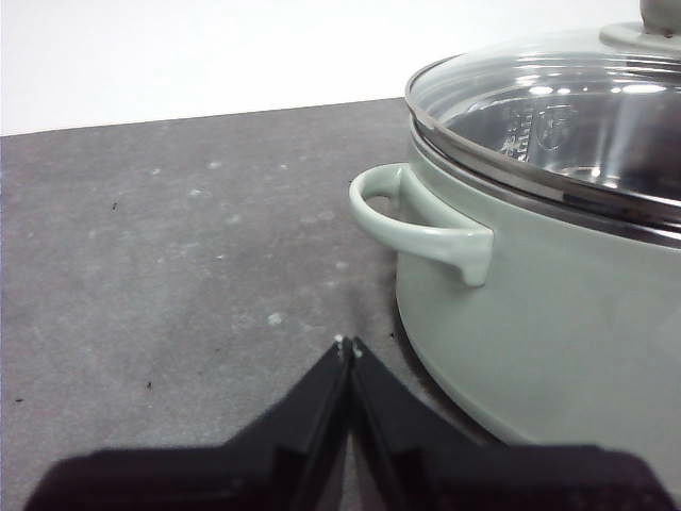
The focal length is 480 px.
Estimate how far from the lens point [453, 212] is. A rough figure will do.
Roughly 19 centimetres.
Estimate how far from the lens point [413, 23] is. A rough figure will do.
Roughly 71 centimetres.
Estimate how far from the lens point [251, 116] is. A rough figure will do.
Roughly 69 centimetres.
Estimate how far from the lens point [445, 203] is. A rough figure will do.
Roughly 19 centimetres.
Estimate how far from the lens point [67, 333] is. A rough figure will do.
Roughly 32 centimetres.
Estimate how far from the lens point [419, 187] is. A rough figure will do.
Roughly 21 centimetres.
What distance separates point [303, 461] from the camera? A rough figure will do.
Roughly 7 centimetres.
